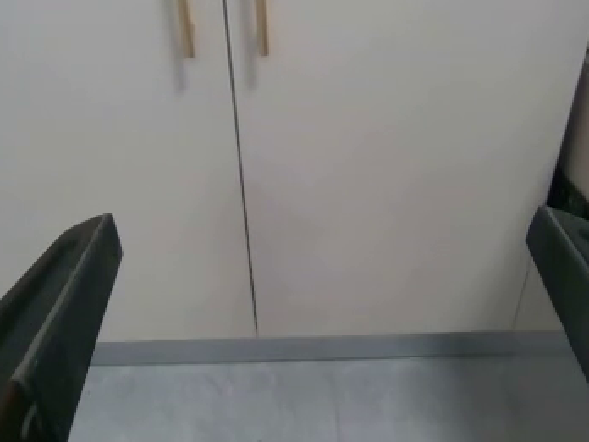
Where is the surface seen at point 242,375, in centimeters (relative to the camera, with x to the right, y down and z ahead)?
(-9.3, 27.3, 96.2)

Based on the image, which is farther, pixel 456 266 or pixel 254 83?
pixel 456 266

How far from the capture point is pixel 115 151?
684mm

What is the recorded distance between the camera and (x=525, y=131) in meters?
0.694

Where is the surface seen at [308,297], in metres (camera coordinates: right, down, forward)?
(0.020, 0.117, 0.838)

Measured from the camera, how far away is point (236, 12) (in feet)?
1.966

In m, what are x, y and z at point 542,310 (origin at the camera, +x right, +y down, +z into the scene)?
(0.387, 0.141, 0.861)

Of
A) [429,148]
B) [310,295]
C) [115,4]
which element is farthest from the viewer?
[310,295]

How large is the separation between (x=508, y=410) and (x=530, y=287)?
21.7cm

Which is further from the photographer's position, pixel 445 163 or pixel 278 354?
pixel 278 354

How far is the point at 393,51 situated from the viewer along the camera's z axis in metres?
0.631

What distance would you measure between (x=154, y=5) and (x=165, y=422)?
0.631 metres

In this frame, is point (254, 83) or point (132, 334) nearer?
point (254, 83)

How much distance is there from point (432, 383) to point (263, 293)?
13.73 inches

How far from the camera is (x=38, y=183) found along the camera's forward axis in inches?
27.69

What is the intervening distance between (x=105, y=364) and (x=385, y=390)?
497 millimetres

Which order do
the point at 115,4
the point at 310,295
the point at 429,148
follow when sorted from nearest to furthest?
1. the point at 115,4
2. the point at 429,148
3. the point at 310,295

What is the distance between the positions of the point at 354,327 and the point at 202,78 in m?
0.455

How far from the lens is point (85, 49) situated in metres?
0.613

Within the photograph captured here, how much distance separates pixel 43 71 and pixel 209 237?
289mm

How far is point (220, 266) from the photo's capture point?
0.796 m

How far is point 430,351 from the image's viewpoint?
0.983 m

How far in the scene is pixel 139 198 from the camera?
2.375 feet
